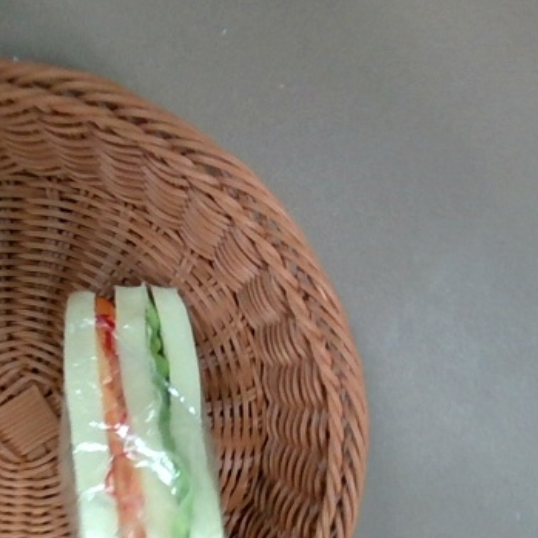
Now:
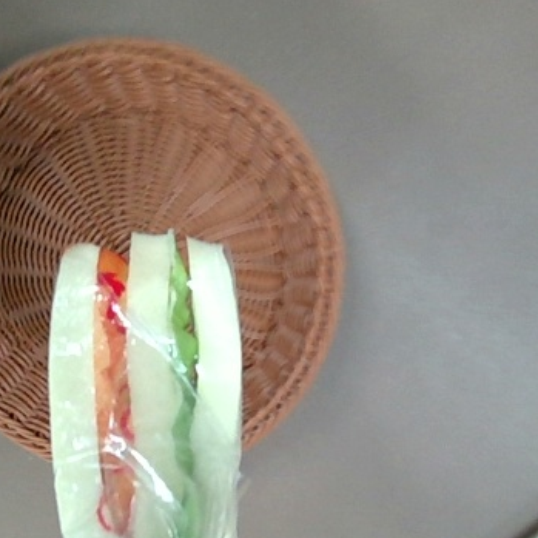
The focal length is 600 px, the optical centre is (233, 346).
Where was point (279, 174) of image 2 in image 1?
[267, 290]
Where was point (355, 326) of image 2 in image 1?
[371, 498]
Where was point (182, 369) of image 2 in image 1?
moved
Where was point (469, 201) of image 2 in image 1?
out of view
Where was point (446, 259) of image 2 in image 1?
[508, 406]
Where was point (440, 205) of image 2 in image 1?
[502, 328]
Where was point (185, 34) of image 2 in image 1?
[117, 56]
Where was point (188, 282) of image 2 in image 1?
moved
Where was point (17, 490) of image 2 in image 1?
out of view
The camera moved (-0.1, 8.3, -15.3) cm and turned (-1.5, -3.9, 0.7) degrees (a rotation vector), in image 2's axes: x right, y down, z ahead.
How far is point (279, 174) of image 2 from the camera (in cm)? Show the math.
In image 1: (267, 290)
Lens distortion: small
Corrected for the turn = (267, 290) rotated by (1.5, 3.9, -0.7) degrees = (308, 273)
Shift in y = 273 - 174 = 99 px
Pixels from centre = 273 - 346 = -73 px
Depth = (focal length * move down - pixels from centre * move ahead) / shift = (600 * 8.3 - (-73) * (-15.3)) / 99 = (4980 - 1116.9) / 99 = 3863.1 / 99 = 39.0 cm
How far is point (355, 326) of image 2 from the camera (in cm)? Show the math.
In image 1: (371, 498)
Lens distortion: small
Corrected for the turn = (371, 498) rotated by (1.5, 3.9, -0.7) degrees = (416, 482)
Shift in y = 482 - 326 = 156 px
Pixels from centre = 482 - 346 = 136 px
Depth = (focal length * move down - pixels from centre * move ahead) / shift = (600 * 8.3 - 136 * (-15.3)) / 156 = (4980 - (-2080.8)) / 156 = 7060.8 / 156 = 45.3 cm
